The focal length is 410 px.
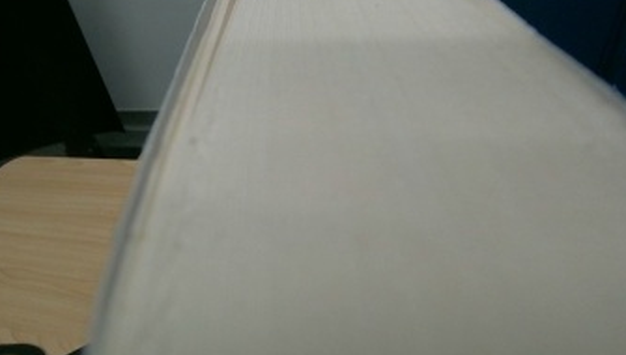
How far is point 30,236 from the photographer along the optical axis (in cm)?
40.7

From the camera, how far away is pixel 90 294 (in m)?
0.337

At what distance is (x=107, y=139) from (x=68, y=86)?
0.877ft

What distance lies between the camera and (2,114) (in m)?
1.367

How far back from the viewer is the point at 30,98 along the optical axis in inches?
53.10

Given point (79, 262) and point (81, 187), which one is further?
point (81, 187)

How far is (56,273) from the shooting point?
1.181ft

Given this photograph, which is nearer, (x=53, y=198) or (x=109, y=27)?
(x=53, y=198)

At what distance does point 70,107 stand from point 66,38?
23.2 centimetres

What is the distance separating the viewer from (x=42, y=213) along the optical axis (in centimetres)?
43.5

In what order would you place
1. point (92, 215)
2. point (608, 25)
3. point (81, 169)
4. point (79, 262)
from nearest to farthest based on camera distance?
point (608, 25)
point (79, 262)
point (92, 215)
point (81, 169)

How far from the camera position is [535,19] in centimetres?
21.9

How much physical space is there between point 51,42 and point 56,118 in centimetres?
26.2

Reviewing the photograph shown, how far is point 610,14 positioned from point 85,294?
1.346ft

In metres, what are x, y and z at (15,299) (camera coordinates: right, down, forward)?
(-0.269, 0.111, 0.341)

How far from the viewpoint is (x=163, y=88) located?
1639 millimetres

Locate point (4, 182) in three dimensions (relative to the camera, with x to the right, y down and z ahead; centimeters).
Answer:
(-40.1, 0.6, 49.7)

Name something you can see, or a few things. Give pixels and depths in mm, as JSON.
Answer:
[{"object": "table", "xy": [10, 243], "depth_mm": 400}]
